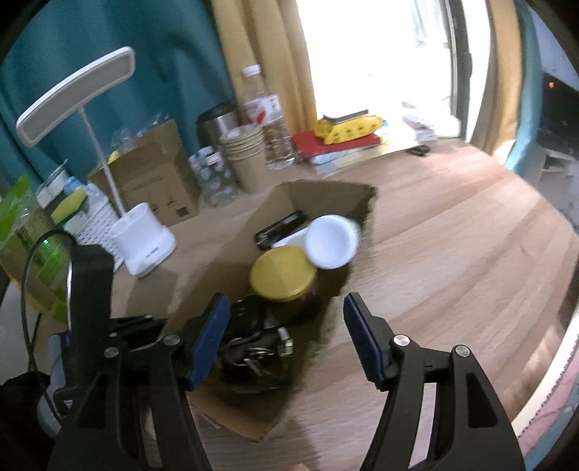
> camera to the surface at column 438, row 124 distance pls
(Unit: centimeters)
About 40.2 cm.
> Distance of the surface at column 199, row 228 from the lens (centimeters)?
About 37.3 cm.
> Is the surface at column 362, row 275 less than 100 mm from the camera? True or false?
False.
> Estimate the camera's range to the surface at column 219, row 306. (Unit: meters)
About 0.102 m.
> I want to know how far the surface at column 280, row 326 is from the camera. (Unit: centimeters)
About 17.4 cm.
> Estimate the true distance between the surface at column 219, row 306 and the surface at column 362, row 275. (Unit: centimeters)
About 18.3 cm.
